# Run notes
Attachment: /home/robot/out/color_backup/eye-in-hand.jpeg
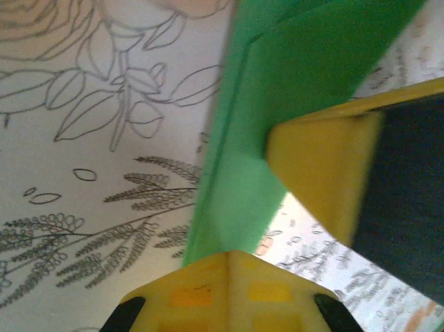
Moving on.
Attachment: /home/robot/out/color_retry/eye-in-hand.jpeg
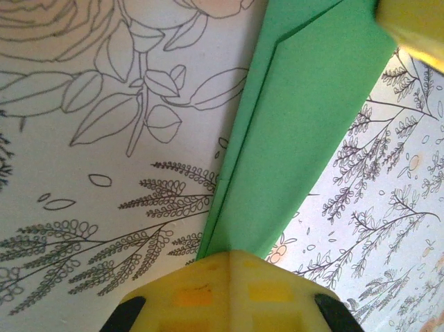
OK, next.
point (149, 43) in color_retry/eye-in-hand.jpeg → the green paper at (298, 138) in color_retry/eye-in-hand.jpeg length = 5.7 cm
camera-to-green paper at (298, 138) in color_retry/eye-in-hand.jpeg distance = 9.5 cm
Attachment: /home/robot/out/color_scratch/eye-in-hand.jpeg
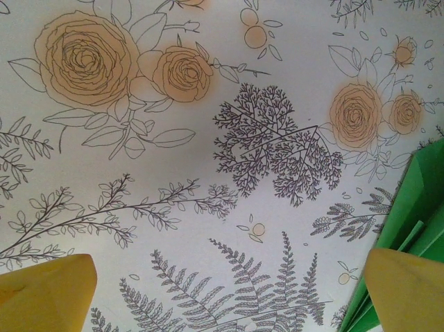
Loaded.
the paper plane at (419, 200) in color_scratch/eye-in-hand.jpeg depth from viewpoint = 18.2 cm
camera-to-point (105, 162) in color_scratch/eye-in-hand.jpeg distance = 12.1 cm
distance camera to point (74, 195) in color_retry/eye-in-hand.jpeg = 6.3 cm
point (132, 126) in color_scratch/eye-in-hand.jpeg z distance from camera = 12.3 cm
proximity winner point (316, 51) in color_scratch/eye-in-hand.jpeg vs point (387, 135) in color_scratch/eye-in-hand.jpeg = point (316, 51) in color_scratch/eye-in-hand.jpeg
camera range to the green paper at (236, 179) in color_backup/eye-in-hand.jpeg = 9.4 cm
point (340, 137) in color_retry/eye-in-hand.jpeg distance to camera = 10.5 cm
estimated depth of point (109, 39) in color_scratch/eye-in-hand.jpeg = 11.7 cm
